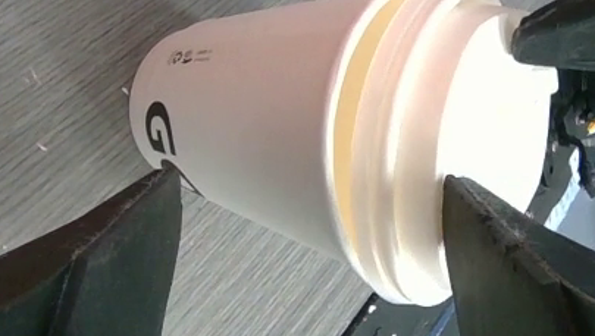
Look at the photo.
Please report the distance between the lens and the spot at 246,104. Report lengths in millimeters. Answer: 166 millimeters.
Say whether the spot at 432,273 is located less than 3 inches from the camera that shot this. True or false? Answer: False.
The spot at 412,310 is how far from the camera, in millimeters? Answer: 375 millimeters.
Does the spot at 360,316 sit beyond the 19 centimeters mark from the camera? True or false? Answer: True.
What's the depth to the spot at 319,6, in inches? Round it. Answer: 7 inches.
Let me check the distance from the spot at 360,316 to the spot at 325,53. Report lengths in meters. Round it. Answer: 0.23 meters.
